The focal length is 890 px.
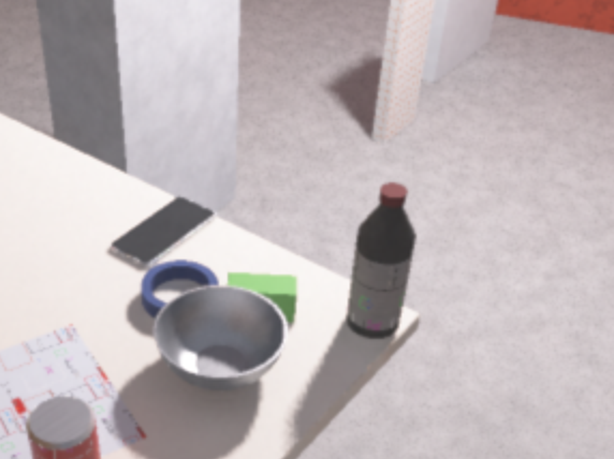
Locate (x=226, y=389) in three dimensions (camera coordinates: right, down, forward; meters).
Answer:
(-0.090, 0.178, 0.978)

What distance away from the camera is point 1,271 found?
115.6cm

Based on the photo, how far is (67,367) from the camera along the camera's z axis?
40.29 inches

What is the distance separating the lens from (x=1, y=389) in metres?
0.99

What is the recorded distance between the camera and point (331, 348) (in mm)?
1084

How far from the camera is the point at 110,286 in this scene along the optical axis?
1.15m

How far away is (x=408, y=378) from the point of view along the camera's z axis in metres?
2.19

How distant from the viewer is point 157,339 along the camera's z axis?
1.00m

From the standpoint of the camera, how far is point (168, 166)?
2389 millimetres

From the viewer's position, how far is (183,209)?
1.28 m
